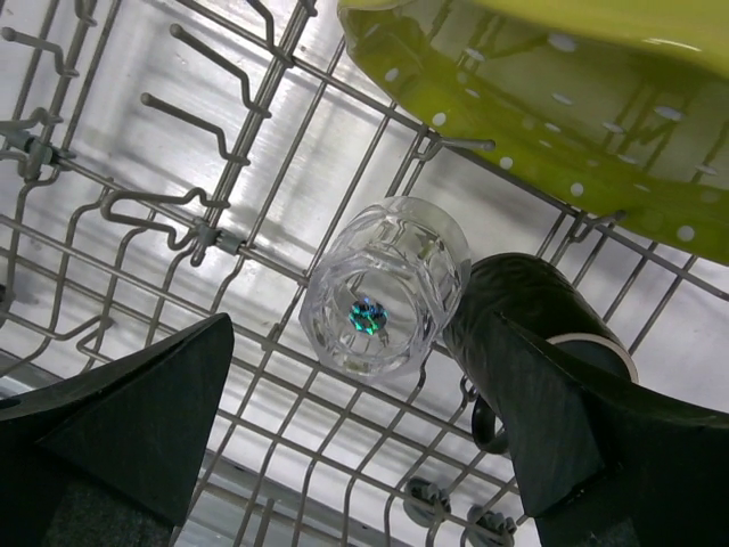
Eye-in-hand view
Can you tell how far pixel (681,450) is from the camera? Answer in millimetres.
55
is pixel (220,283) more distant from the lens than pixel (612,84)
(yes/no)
yes
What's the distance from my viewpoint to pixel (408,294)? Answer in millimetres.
144
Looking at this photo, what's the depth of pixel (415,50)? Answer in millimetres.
187
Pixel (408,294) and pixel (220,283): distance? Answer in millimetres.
195
